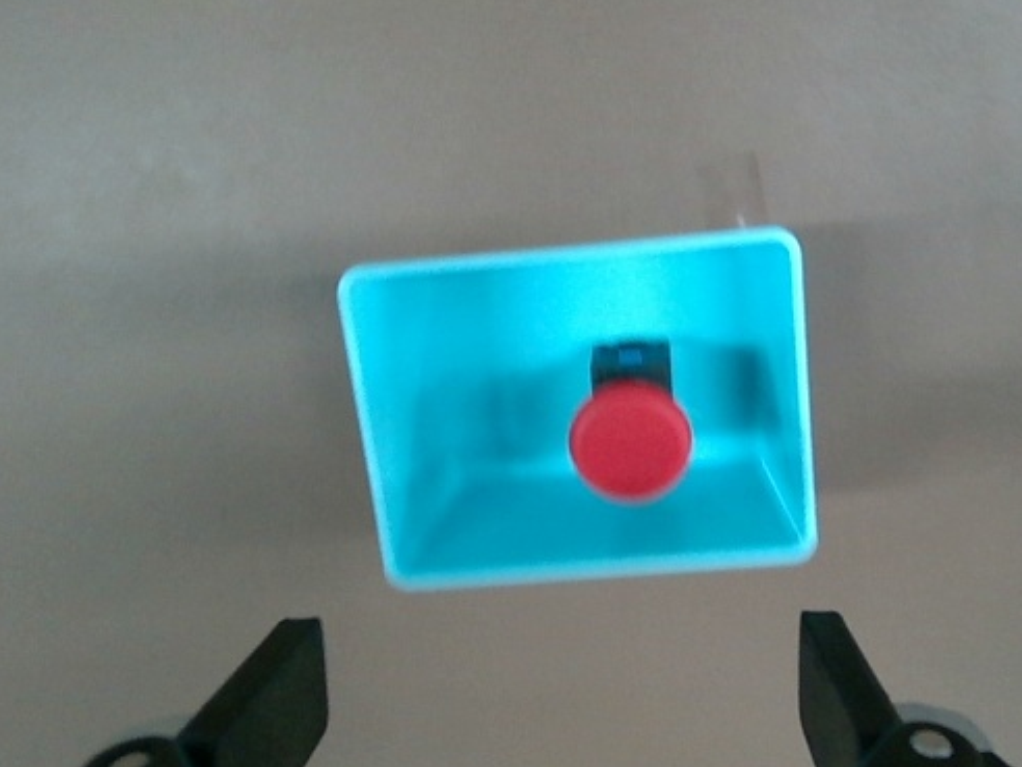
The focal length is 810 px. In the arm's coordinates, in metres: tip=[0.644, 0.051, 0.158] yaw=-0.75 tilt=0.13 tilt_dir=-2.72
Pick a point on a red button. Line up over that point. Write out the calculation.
Red button: pixel (632, 435)
Spot straight below the gripper: (600, 456)
Error right in the image ≈ 0.011 m
Error up in the image ≈ 0.007 m
Image right, in the arm's axes = (cos(yaw), sin(yaw)) = (cos(-0.75), sin(-0.75)) = (0.732, -0.682)
Image up, in the arm's axes = (-sin(yaw), cos(yaw)) = (0.682, 0.732)
Move = error right * image right + error up * image up = 0.011 * (0.732, -0.682) + 0.007 * (0.682, 0.732) = (0.013, -0.002) m
New position = tip + move = (0.644, 0.051) + (0.013, -0.002) = (0.657, 0.049) m
Distance to move = sqrt(0.013^2 + (-0.002)^2) = 0.013 m
Lined up before moving (within 0.02 m)? 0.013 < 0.02, so yes
